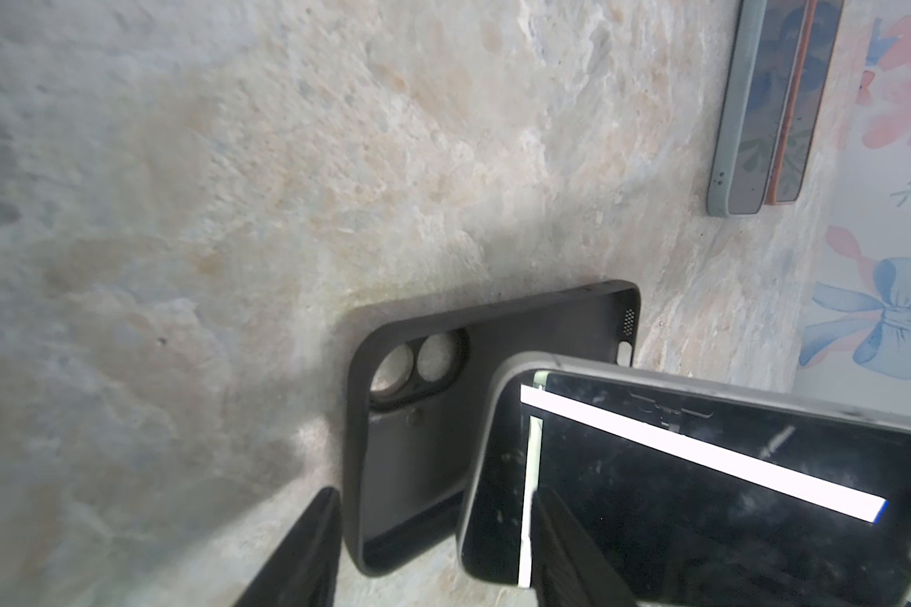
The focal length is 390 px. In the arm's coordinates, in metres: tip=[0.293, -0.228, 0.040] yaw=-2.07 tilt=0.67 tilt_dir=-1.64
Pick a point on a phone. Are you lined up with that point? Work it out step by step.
Phone: at (740, 496)
Where the gripper would land if lowered straight down: (379, 453)
Offset right in the picture ≈ 0.082 m
Offset up in the picture ≈ -0.011 m
Picture right, in the arm's axes = (cos(yaw), sin(yaw)) = (cos(-2.07), sin(-2.07)) = (-0.479, -0.878)
Picture up, in the arm's axes = (-sin(yaw), cos(yaw)) = (0.878, -0.479)
Move = offset right × picture right + offset up × picture up = 0.082 × (-0.479, -0.878) + (-0.011) × (0.878, -0.479) = (-0.049, -0.067) m
Goal = tip + move = (0.293, -0.228) + (-0.049, -0.067) = (0.244, -0.295) m
Length of the move = √((-0.049)² + (-0.067)²) = 0.083 m
Lined up (within 0.02 m)? 0.083 ≥ 0.02, so no
